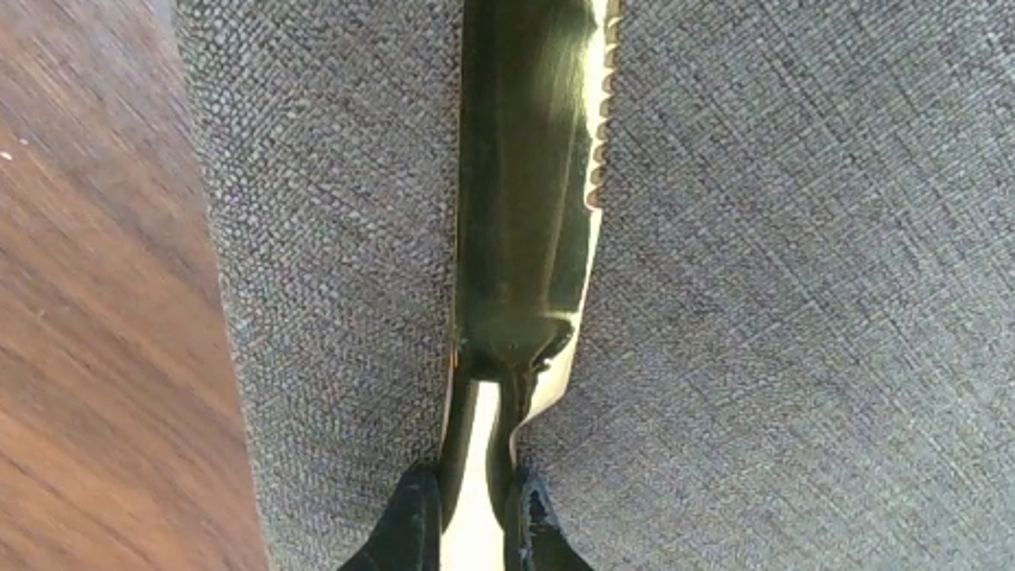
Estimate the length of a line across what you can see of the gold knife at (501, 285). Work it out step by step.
Real size ≈ 1.9 cm
Opposite edges: (456, 282), (585, 292)
Size in the image = √((585 - 456)² + (292 - 282)²) = 129 px
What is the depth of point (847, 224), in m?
0.119
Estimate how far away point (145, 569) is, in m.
0.177
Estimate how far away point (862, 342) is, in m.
0.132
